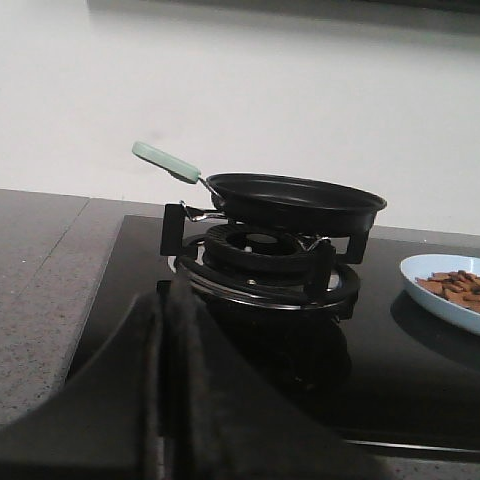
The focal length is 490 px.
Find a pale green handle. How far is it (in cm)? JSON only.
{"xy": [166, 161], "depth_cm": 41.2}
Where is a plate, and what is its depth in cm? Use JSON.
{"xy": [421, 268], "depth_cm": 52.2}
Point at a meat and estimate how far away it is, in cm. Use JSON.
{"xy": [458, 286], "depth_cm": 46.4}
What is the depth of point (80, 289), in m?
0.423
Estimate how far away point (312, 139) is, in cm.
72.7
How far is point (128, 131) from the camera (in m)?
0.728
